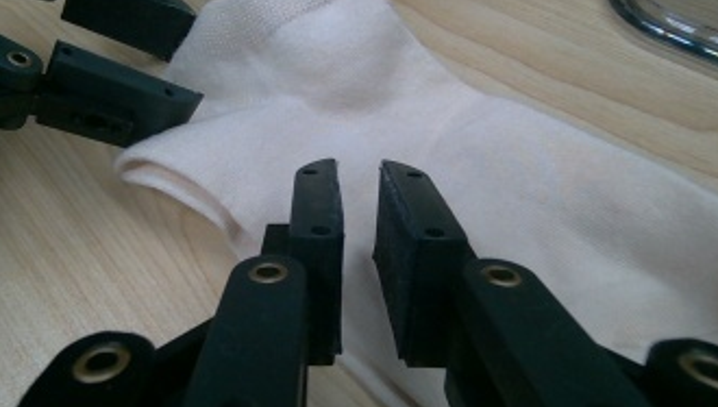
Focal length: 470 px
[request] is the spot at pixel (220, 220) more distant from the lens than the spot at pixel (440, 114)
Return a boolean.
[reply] False
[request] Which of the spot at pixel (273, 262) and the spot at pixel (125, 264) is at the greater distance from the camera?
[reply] The spot at pixel (125, 264).
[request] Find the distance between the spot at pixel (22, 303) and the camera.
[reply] 12.4cm.
